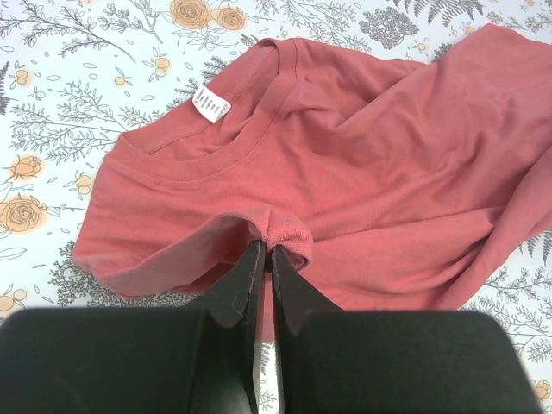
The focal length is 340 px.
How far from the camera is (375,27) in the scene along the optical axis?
14.93 inches

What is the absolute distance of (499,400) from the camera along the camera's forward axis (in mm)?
28

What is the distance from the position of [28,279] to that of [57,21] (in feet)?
0.75

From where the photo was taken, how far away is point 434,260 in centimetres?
30.3

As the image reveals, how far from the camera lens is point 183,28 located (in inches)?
12.89

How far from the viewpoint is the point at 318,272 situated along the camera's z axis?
0.28 meters

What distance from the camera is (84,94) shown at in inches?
11.53

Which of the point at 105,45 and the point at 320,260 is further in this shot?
the point at 105,45

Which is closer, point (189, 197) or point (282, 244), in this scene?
point (282, 244)

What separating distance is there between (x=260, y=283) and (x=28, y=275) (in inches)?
9.45

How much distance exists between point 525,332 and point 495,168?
0.17 meters

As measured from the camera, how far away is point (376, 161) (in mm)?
323

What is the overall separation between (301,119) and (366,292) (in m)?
0.16

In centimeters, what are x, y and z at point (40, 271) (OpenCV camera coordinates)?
(-17.4, 4.7, 25.6)

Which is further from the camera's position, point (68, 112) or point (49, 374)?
point (68, 112)

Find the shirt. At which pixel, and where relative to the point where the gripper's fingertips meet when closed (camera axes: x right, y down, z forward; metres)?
(371, 155), offset (0.098, -0.069, 0.169)

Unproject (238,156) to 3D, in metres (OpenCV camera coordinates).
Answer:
(-0.027, -0.047, 0.296)

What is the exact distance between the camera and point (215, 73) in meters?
0.32
